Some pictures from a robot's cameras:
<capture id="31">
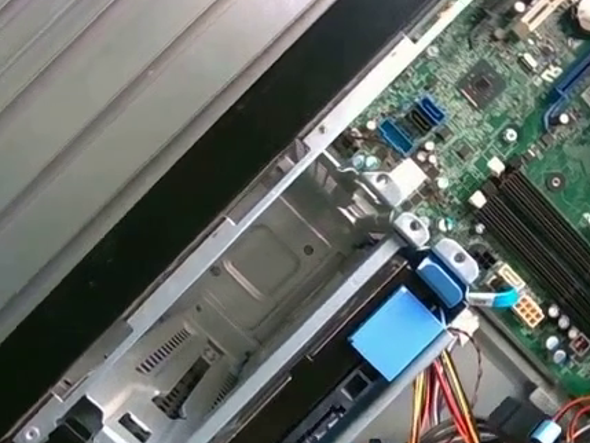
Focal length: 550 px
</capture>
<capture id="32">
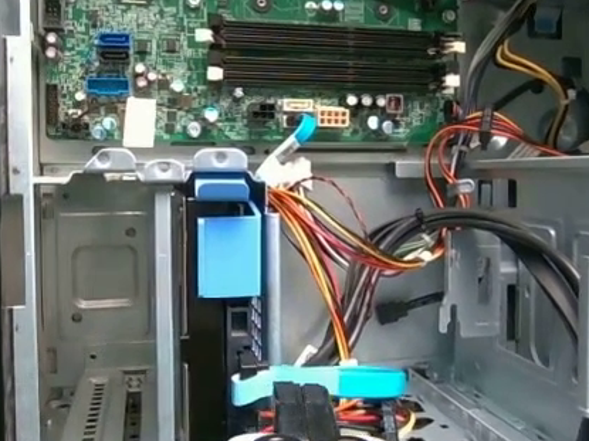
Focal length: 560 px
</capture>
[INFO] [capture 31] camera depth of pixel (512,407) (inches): 12.7
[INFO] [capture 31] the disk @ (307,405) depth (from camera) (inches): 7.2
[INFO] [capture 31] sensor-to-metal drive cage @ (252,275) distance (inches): 13.2
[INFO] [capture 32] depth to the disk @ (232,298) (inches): 7.4
